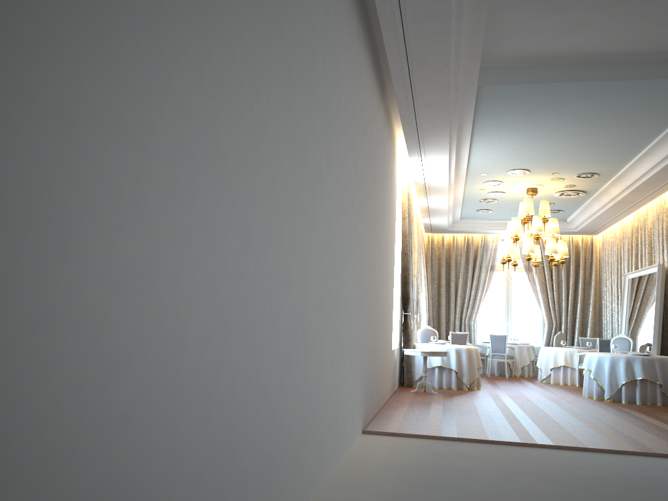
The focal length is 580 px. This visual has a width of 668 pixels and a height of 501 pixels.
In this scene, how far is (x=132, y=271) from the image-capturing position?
5.49 feet

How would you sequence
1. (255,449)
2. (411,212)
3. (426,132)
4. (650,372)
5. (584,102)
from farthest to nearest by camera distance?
(411,212), (650,372), (426,132), (584,102), (255,449)

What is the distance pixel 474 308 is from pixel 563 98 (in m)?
10.1

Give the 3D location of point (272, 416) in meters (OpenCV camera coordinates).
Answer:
(-0.33, 0.88, 3.06)

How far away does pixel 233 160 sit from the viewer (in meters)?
2.44

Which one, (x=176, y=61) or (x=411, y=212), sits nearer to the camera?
(x=176, y=61)

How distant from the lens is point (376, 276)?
7523 mm

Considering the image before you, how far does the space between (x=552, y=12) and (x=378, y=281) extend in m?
3.75

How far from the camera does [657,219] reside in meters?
12.3

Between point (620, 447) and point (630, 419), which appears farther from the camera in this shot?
point (630, 419)

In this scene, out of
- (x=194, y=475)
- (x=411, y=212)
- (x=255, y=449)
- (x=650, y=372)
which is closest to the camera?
(x=194, y=475)

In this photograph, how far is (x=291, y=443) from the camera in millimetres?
3467

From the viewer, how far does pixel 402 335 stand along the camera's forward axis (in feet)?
39.2

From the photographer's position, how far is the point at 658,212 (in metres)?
12.3

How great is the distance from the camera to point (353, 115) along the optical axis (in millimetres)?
5495

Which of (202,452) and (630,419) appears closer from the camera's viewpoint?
(202,452)

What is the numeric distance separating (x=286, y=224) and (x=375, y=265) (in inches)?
165

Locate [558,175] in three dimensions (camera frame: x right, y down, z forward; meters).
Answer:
(4.51, -1.51, 11.60)

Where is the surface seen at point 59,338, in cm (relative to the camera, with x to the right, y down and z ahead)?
(-65, 21, 136)

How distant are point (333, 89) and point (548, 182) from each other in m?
8.93

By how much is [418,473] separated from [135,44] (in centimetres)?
416

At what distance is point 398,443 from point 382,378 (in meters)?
2.45

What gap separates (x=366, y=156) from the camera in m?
6.42
